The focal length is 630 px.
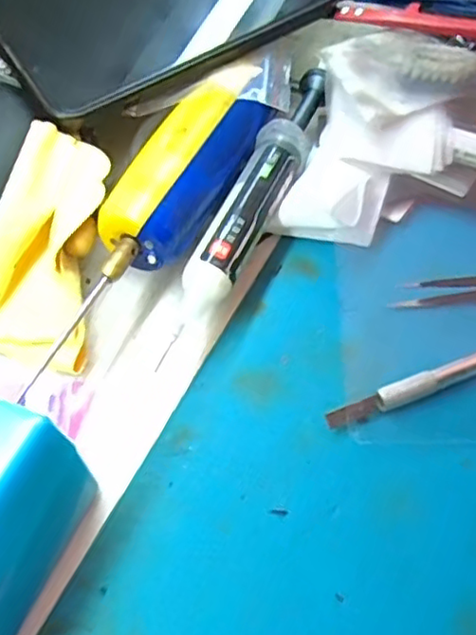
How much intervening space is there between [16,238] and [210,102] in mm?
91

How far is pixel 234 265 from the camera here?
0.749 ft

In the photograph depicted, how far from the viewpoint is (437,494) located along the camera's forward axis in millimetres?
201

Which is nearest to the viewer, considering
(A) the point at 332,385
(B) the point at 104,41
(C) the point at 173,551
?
(C) the point at 173,551

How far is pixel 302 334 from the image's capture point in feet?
0.780

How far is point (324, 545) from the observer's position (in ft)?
0.650

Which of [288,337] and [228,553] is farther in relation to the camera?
[288,337]

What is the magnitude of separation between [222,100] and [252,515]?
0.510 ft

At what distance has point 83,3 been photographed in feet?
0.842

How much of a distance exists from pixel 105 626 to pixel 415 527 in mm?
98

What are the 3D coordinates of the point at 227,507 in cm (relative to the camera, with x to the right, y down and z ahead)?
(-0.4, 6.1, 20.5)

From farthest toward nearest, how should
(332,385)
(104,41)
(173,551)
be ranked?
1. (104,41)
2. (332,385)
3. (173,551)

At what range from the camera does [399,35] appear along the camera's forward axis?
0.271 m

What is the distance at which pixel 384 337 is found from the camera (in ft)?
0.772

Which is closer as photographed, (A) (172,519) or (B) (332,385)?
(A) (172,519)

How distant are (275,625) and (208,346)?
94mm

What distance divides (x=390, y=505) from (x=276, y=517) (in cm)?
3.6

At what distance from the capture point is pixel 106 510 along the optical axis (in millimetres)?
208

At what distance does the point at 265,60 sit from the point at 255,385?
0.139 metres

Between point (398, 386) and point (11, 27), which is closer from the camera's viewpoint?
point (398, 386)

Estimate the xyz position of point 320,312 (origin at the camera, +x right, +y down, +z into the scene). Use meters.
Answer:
(0.031, -0.002, 0.243)

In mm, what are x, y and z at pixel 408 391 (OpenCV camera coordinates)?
(58, 25, 216)

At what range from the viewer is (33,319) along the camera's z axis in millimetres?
235
